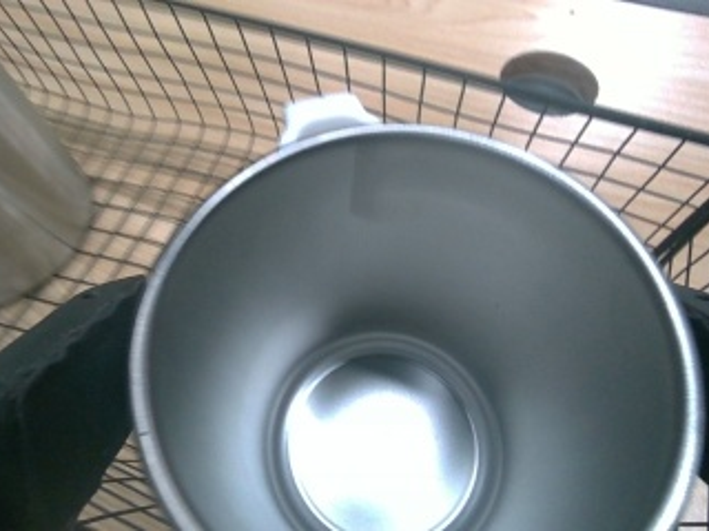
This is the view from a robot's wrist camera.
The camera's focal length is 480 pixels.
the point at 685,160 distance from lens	22.8 cm
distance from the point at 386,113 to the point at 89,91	16.2 cm
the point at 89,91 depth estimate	25.7 cm
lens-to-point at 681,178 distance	22.2 cm
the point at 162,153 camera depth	23.3 cm
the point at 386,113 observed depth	24.6 cm
